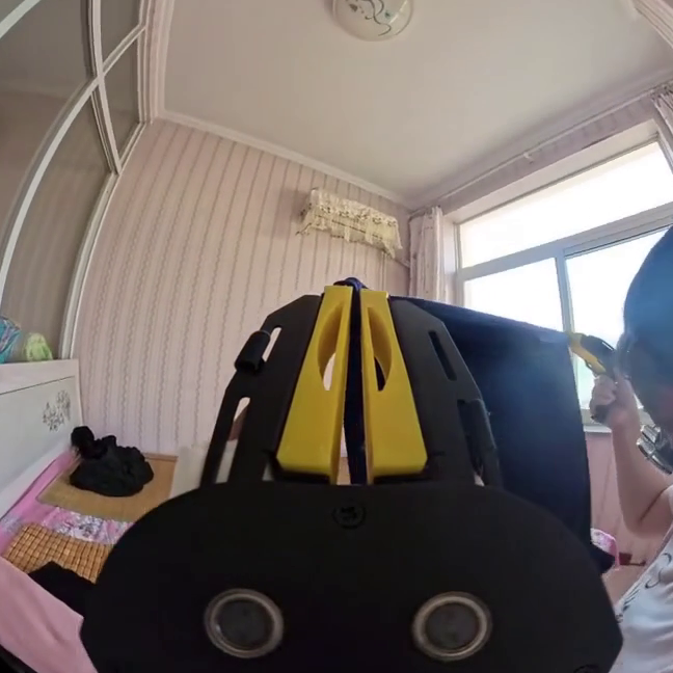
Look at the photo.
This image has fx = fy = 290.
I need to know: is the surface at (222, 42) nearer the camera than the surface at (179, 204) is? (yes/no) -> yes
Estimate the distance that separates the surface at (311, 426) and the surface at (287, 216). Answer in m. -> I'd say 2.75 meters.
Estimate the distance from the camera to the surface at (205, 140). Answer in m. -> That's 2.12 meters.
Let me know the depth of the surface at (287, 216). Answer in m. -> The surface at (287, 216) sits about 2.54 meters away.
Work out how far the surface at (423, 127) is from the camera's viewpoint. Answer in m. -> Around 1.98 meters.
